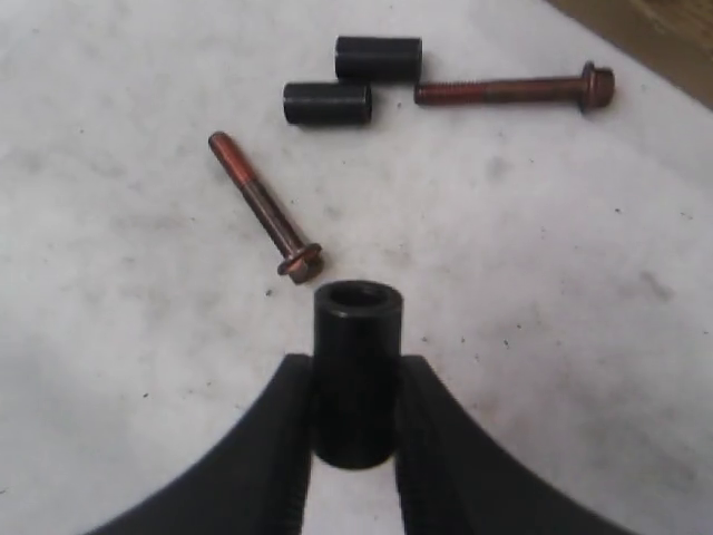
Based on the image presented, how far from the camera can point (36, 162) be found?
0.242 metres

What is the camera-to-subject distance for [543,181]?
215 mm

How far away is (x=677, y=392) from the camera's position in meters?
0.203

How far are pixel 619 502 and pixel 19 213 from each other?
0.270m

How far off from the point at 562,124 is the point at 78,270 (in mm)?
209

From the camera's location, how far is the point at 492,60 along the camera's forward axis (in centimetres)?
22.0

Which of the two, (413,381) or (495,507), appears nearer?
(495,507)

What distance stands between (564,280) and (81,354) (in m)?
0.201

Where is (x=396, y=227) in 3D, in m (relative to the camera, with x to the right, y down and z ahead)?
(0.016, -0.006, 0.220)

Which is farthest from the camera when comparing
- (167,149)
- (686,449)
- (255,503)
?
(167,149)

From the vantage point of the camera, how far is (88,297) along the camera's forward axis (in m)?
0.235

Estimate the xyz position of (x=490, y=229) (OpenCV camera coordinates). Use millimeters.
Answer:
(53, -5, 216)

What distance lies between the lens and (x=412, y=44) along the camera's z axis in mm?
207

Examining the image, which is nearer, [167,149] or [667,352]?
[667,352]

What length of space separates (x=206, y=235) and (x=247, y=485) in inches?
6.75

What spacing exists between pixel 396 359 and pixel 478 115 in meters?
0.138

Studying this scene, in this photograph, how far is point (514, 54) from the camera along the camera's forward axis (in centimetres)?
21.9

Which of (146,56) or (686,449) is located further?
(146,56)

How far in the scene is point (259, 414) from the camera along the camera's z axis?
0.291ft

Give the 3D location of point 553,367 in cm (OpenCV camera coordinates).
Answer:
(7.5, 4.7, 20.9)

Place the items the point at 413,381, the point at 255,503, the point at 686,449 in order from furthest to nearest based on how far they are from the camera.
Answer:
the point at 686,449 → the point at 413,381 → the point at 255,503

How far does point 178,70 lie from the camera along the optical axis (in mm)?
236

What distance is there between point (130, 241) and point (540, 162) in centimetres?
17.3
